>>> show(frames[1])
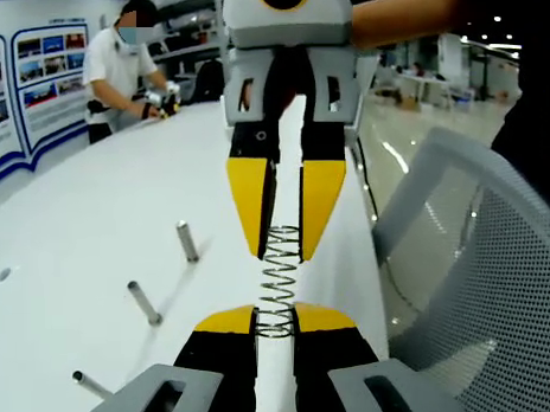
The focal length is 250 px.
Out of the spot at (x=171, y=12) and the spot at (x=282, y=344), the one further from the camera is the spot at (x=171, y=12).
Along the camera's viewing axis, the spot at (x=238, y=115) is 12.8 centimeters out.
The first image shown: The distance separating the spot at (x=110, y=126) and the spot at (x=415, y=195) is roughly 151.4 centimeters.
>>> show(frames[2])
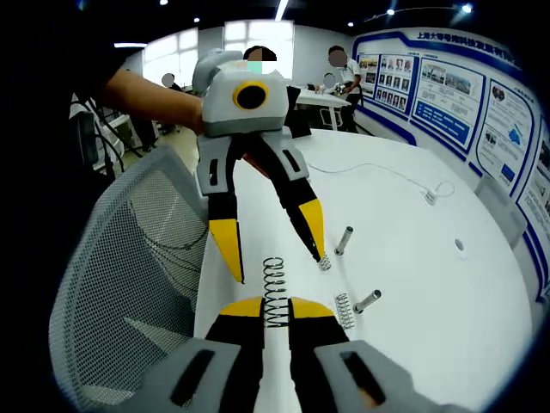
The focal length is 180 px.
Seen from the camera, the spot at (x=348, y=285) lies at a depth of 24.1 centimeters.
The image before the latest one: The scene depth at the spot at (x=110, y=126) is 117.6 centimeters.
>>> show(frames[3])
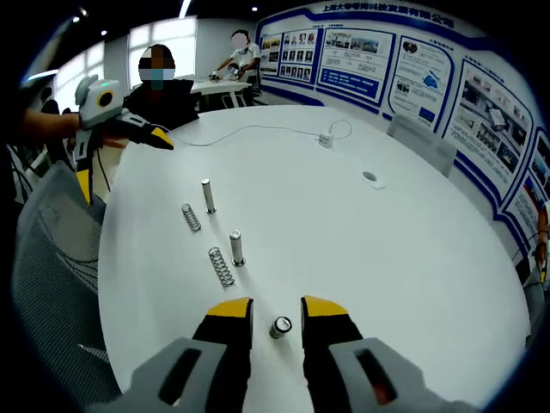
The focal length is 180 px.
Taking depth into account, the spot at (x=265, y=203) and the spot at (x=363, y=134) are 64.2 centimeters apart.
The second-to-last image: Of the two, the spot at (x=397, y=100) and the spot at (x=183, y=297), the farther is the spot at (x=397, y=100).
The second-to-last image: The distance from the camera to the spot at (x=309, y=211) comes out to 14.3 centimeters.
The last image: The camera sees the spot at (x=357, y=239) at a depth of 26.4 centimeters.
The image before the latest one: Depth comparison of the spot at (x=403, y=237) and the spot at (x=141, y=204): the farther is the spot at (x=403, y=237).
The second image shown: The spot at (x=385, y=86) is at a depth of 231.4 centimeters.
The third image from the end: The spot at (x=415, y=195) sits 27.0 centimeters from the camera.
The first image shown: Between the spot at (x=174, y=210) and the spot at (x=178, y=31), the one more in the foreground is the spot at (x=174, y=210).
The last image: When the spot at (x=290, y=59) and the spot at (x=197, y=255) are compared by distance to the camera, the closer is the spot at (x=197, y=255).
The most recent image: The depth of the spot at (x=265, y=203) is 29.9 centimeters.
